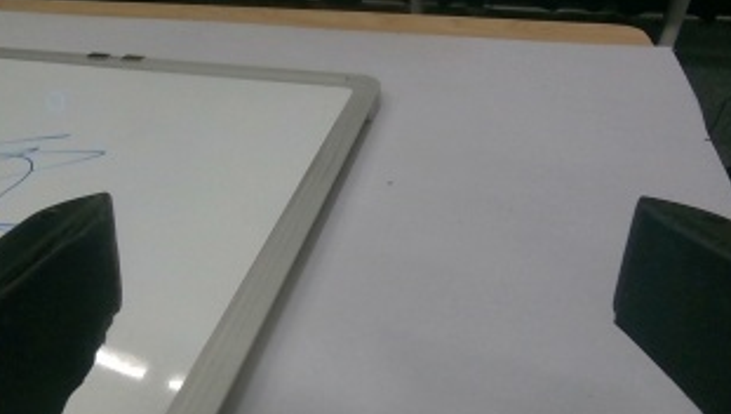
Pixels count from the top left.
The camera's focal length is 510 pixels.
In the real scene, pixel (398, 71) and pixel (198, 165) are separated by 16.8 centimeters, point to point.
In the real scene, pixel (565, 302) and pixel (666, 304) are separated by 13.6 centimeters, point to point.
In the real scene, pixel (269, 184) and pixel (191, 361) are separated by 10.4 centimeters, point to point.
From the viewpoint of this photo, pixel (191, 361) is 18.6 centimeters away.
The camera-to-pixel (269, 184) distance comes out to 26.2 centimeters.
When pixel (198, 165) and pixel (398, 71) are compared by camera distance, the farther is pixel (398, 71).
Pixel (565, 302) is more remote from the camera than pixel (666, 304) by 13.0 centimeters.
